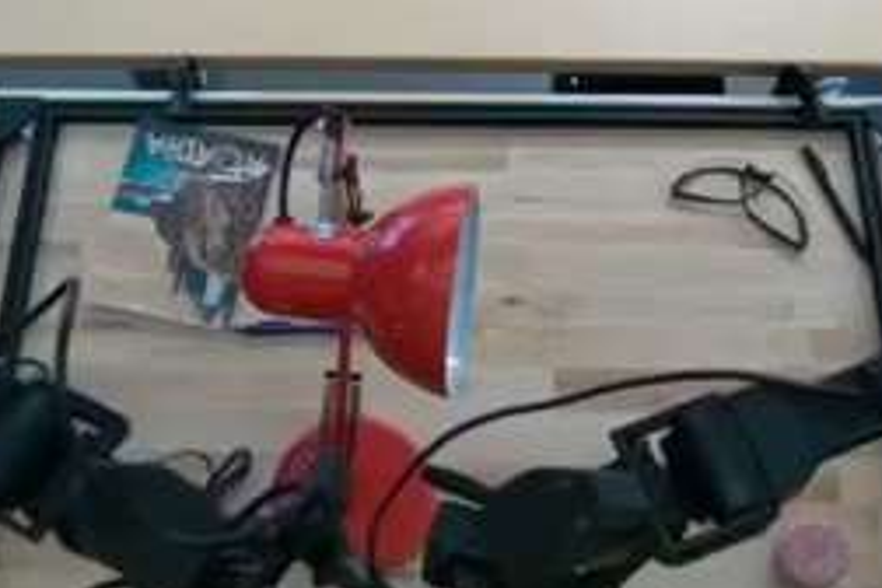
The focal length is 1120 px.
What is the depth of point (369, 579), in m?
0.68
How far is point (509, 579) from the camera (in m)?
0.65
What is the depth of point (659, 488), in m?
0.61
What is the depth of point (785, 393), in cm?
62.2
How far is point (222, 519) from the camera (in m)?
0.65
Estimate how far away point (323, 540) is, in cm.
63.1
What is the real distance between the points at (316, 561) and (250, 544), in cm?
4.0
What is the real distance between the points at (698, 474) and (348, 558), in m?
0.22
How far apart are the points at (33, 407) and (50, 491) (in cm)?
4.8
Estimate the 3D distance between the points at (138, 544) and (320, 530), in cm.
11.3
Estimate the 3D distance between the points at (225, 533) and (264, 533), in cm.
2.7
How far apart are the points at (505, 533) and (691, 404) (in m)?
0.13
